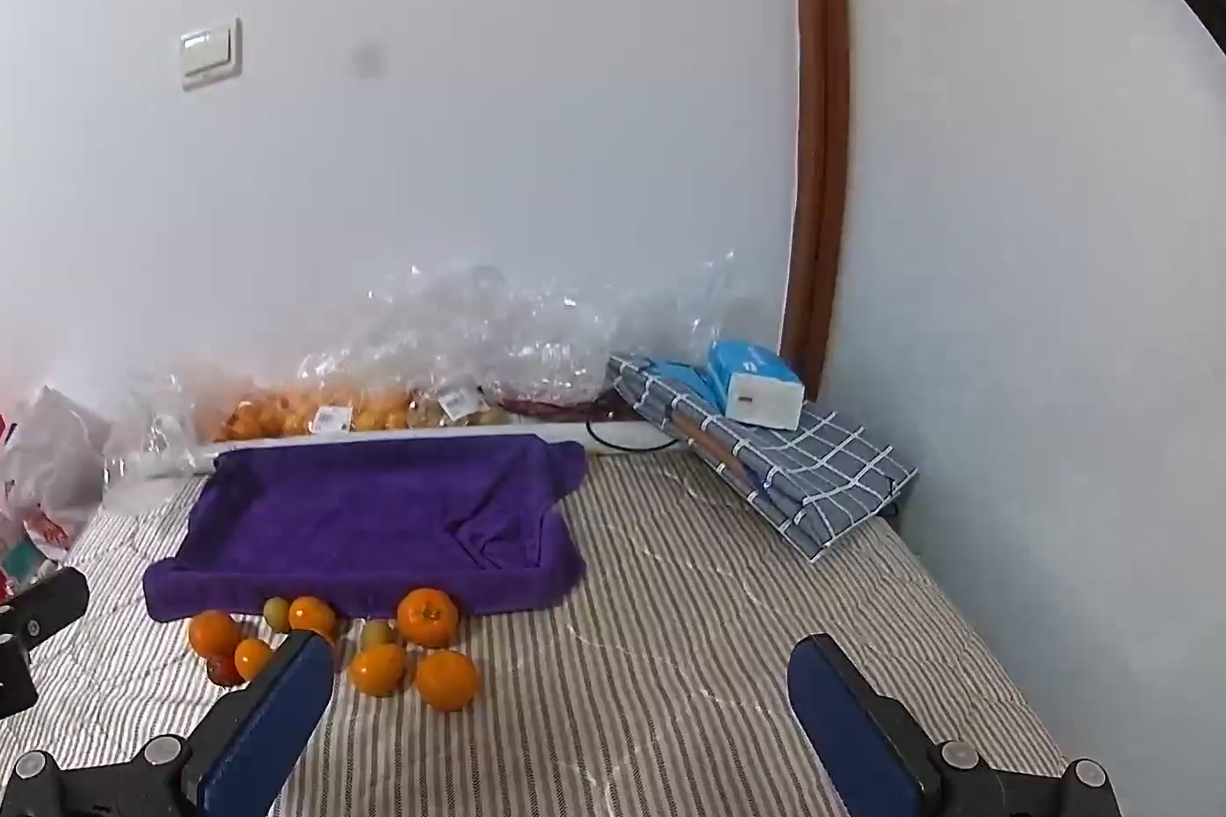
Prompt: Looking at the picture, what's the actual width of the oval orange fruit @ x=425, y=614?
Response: 4.3 cm.

